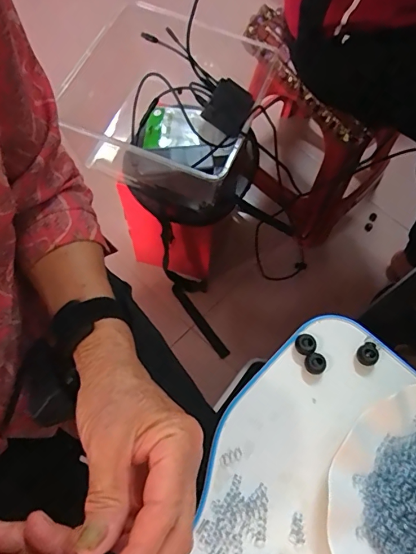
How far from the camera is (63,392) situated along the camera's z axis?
0.325 meters

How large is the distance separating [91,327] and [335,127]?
65.7 cm

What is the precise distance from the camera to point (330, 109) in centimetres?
79.5

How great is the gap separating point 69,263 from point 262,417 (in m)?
0.201

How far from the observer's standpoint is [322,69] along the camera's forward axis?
0.748 m

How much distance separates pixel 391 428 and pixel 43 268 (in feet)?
1.000

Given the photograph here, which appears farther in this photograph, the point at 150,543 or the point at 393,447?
the point at 393,447

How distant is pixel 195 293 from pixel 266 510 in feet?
2.541

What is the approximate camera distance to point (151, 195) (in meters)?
0.811

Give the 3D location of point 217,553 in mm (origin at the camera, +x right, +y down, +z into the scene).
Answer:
(7, 202, 320)

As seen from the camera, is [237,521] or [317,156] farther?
[317,156]

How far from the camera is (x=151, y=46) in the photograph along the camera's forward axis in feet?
2.711

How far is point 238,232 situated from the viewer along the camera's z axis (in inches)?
47.65

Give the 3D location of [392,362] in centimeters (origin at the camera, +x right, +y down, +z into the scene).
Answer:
(16.0, 7.4, 38.2)

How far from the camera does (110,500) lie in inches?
9.39

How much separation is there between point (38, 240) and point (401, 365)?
327mm

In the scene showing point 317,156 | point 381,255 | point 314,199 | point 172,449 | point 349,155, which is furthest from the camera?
point 317,156

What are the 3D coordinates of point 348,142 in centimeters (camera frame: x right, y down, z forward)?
(25.6, -24.6, 80.3)

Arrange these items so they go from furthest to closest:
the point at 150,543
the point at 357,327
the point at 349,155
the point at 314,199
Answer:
1. the point at 314,199
2. the point at 349,155
3. the point at 357,327
4. the point at 150,543

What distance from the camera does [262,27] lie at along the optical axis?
83.0 centimetres

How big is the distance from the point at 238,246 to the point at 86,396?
0.959 m

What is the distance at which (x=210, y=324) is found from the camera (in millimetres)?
1067
